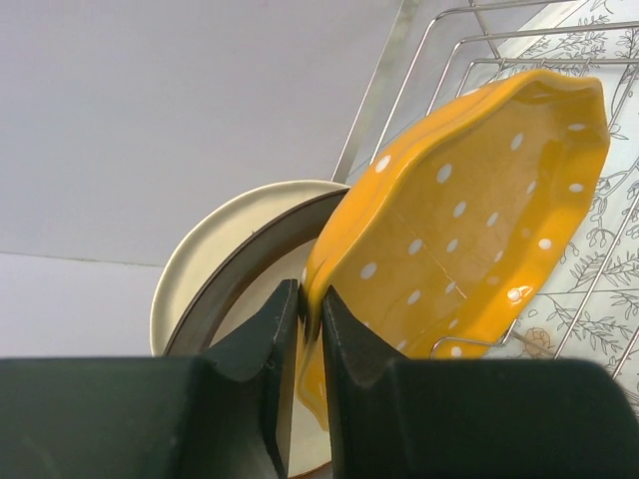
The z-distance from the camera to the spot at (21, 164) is 29.7 cm.
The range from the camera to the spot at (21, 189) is 31.6 cm.
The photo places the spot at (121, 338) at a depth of 40.3 cm.
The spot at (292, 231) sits 18.8 cm from the camera.
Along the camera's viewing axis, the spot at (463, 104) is 14.6 cm out.
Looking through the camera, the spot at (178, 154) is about 33.9 cm away.
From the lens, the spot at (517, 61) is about 30.6 cm away.
